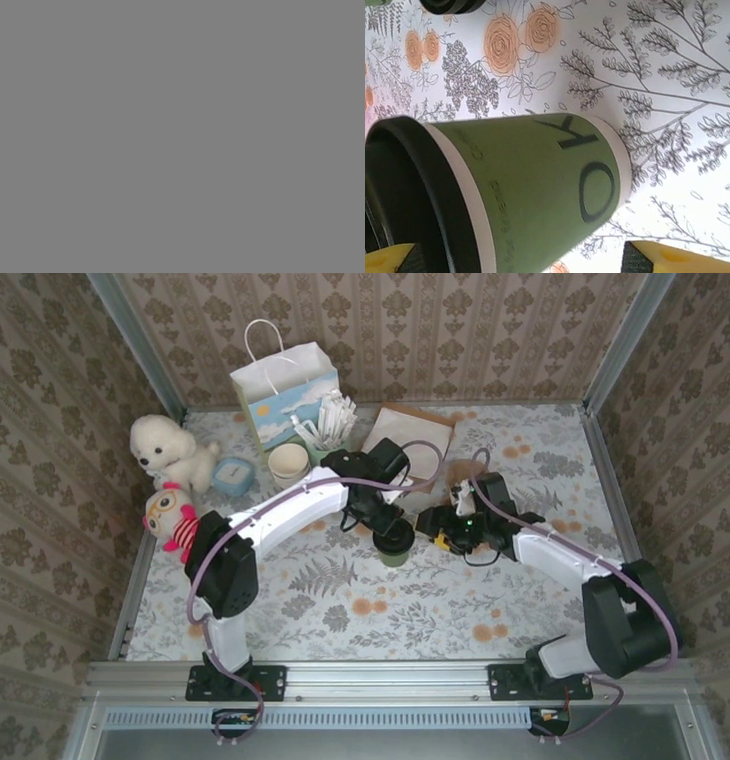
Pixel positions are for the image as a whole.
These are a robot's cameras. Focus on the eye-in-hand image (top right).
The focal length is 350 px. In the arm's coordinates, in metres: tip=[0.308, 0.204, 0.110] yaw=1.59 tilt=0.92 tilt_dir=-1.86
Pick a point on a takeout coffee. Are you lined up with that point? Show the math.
Takeout coffee: pixel (535, 179)
Where the gripper would land if lowered straight down: (692, 176)
Error right in the picture: about -0.026 m
Error up in the picture: about 0.008 m
Picture right, in the arm's axes = (cos(yaw), sin(yaw)) = (cos(1.59), sin(1.59)) = (-0.019, 1.000)
Picture up, in the arm's axes = (-sin(yaw), cos(yaw)) = (-1.000, -0.019)
Move = error right * picture right + error up * picture up = -0.026 * (-0.019, 1.000) + 0.008 * (-1.000, -0.019) = (-0.008, -0.026) m
New position = tip + move = (0.308, 0.204) + (-0.008, -0.026) = (0.300, 0.178) m
Length of the move = sqrt((-0.008)^2 + (-0.026)^2) = 0.027 m
Lined up (within 0.02 m)? 0.027 >= 0.02, so no
